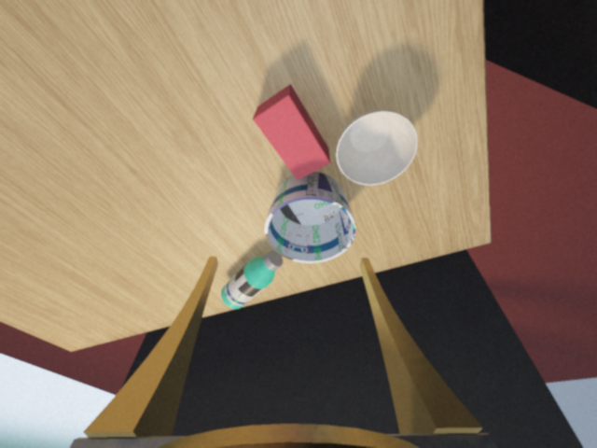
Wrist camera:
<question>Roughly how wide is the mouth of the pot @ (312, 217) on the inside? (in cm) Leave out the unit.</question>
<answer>10.7</answer>
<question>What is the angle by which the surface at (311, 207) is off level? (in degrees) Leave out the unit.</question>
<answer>0</answer>
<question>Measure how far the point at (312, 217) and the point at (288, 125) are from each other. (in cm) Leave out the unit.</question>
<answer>16.2</answer>
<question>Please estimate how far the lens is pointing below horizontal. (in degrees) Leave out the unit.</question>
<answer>48</answer>
